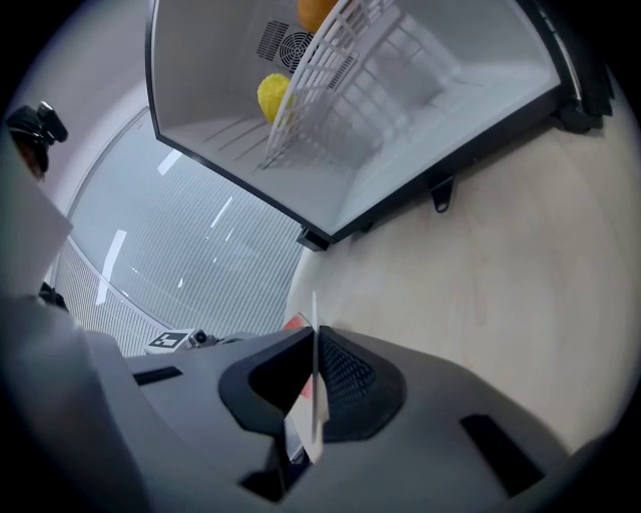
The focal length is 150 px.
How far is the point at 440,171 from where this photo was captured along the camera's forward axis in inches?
5.00

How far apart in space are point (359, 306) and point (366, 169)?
257 mm

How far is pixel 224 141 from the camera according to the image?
223 mm

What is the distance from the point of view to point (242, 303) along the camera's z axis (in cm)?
72.9

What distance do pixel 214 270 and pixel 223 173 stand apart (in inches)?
24.82

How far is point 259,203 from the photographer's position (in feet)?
2.62

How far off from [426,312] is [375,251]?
127 millimetres

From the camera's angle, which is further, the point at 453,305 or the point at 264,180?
the point at 264,180

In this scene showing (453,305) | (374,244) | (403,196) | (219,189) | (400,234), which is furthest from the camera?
(219,189)

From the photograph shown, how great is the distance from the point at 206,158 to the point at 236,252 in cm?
60.5

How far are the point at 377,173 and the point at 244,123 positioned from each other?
30.8 cm

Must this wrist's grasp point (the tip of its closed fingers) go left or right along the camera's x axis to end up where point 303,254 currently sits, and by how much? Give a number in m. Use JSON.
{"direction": "left", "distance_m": 0.061}

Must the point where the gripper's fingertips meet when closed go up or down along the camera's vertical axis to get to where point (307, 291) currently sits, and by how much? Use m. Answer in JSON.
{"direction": "down", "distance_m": 0.045}

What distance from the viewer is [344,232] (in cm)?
27.4

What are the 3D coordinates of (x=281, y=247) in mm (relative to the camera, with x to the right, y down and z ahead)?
(-216, -34, 835)

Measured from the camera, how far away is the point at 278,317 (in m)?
0.80

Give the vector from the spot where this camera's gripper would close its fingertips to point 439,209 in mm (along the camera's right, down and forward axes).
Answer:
(130, -99, 24)

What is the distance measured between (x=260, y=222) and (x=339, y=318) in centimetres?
72.9

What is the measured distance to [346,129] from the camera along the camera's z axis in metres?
0.28

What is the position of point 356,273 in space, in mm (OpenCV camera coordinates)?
(60, 32, 247)

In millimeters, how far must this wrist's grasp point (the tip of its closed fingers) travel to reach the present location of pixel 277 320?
790

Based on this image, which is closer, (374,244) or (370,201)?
(370,201)

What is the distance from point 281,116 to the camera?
0.534 feet

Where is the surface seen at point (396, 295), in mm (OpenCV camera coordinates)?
(85, 46, 157)

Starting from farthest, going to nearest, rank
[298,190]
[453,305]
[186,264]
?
1. [186,264]
2. [298,190]
3. [453,305]

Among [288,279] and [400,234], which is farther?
[288,279]

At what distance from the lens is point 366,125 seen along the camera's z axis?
10.28 inches
